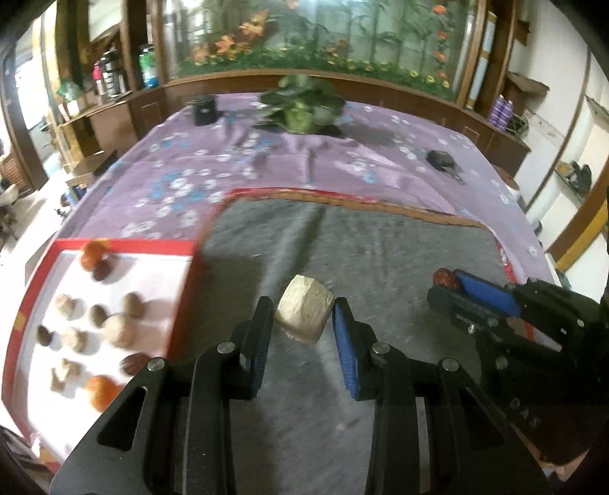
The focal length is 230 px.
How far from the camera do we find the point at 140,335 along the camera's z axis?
0.520ft

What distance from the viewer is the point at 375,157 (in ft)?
1.161

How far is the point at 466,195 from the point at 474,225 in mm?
107

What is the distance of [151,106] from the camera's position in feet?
3.378

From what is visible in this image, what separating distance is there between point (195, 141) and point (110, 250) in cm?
28.5

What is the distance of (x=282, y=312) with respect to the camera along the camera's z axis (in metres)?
0.110

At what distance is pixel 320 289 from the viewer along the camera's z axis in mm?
116

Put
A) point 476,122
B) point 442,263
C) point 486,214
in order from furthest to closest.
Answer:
1. point 476,122
2. point 486,214
3. point 442,263

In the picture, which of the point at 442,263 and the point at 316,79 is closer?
the point at 442,263

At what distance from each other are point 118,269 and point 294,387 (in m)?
0.217

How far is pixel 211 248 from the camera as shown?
230 millimetres

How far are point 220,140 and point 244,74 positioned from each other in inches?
37.72

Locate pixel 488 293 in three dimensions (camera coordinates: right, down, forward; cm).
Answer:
(12.2, 2.9, 11.6)

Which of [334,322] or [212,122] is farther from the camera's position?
[212,122]

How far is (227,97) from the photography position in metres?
0.562

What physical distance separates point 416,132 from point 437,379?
603mm

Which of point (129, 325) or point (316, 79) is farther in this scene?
point (316, 79)

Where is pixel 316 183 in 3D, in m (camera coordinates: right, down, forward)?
(0.020, -0.088, 0.309)

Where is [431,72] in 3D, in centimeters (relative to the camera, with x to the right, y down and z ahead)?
(76.8, -104.3, 93.3)

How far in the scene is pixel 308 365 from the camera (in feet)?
0.545

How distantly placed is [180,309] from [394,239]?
0.227 metres

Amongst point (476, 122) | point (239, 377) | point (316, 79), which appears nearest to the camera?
point (239, 377)

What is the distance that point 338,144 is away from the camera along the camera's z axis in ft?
1.241
